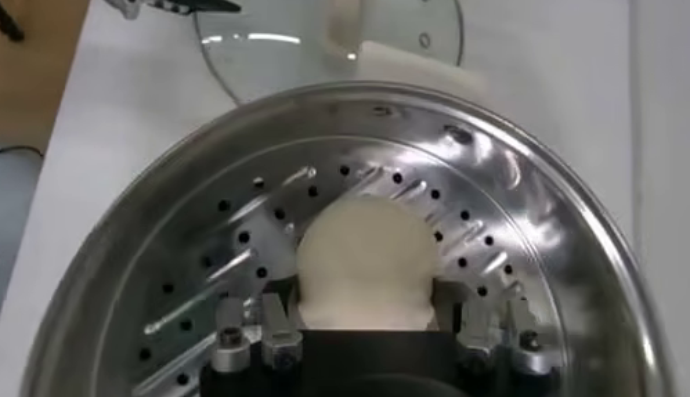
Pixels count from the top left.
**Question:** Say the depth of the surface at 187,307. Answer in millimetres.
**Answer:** 254

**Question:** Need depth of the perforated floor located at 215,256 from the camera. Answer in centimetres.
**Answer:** 26

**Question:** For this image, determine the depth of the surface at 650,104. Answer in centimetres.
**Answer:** 51

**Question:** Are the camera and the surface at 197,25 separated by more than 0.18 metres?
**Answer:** Yes

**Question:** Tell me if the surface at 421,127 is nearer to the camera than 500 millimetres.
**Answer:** Yes

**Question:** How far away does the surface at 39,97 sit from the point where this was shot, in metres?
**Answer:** 1.06

